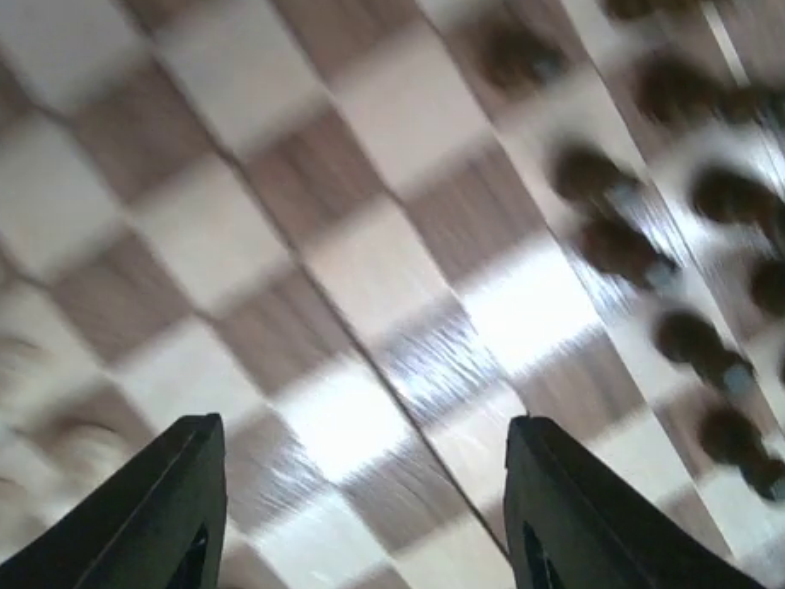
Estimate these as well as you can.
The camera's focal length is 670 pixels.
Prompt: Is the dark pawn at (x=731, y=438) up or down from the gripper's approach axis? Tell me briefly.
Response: It's down in the gripper's frame.

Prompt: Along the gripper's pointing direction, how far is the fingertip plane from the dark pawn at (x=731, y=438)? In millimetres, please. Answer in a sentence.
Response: The forward distance from the fingertips along the approach axis to the dark pawn at (x=731, y=438) is 71 millimeters.

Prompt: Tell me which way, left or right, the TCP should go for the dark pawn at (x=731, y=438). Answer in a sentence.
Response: In this image, the dark pawn at (x=731, y=438) sits on the gripper's right.

